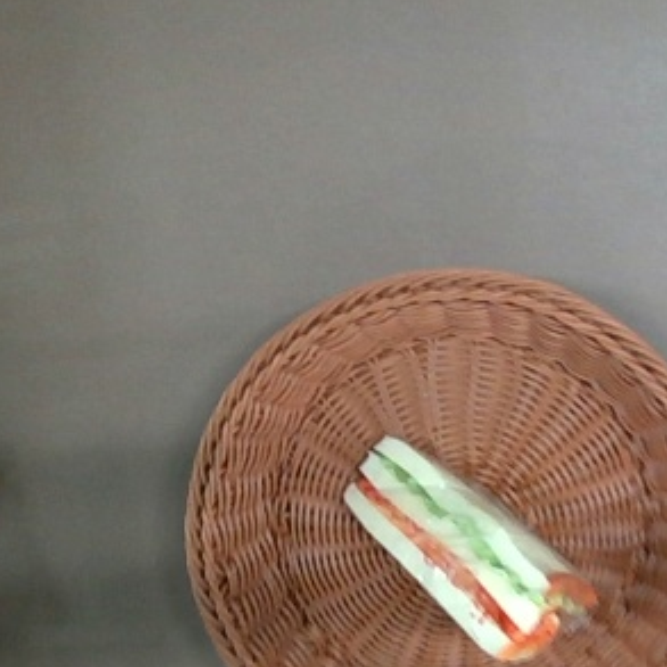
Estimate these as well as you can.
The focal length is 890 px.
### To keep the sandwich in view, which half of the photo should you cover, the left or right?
left

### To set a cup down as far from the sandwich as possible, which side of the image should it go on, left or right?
left

